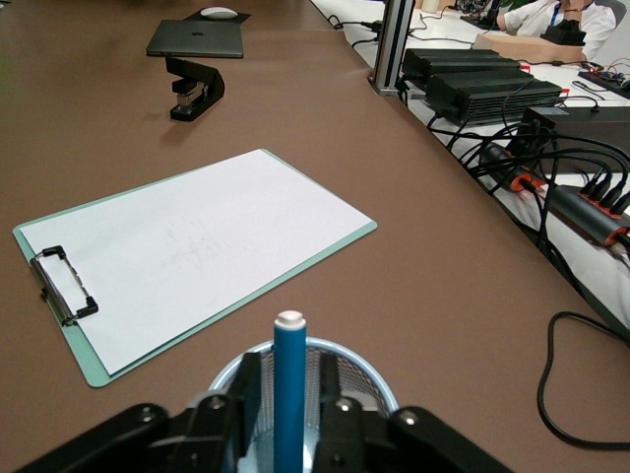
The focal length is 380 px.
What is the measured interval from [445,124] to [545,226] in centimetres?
30.1

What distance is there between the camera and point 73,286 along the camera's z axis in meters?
0.32

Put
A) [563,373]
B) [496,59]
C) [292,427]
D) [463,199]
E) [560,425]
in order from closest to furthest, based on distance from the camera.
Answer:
[292,427] < [560,425] < [563,373] < [463,199] < [496,59]

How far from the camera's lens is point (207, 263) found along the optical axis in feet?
1.19

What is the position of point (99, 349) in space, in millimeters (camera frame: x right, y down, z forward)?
(-163, 83, 283)

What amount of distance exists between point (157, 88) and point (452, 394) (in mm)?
694

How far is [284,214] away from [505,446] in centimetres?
29.5

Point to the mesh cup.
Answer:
(364, 367)

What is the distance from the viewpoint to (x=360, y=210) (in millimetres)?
457

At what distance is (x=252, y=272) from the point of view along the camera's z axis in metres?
0.36

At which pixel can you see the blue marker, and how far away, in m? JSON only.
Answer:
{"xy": [289, 345], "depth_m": 0.172}

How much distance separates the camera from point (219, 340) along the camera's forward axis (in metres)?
0.30

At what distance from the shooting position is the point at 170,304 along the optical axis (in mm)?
322

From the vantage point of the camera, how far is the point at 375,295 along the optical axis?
0.35 m

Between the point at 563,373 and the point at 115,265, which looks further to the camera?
the point at 115,265

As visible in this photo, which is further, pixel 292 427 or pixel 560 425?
pixel 560 425

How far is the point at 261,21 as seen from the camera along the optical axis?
3.961 ft

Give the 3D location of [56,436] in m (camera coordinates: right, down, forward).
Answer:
(-0.164, 0.124, 0.238)

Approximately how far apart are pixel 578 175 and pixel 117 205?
0.66m
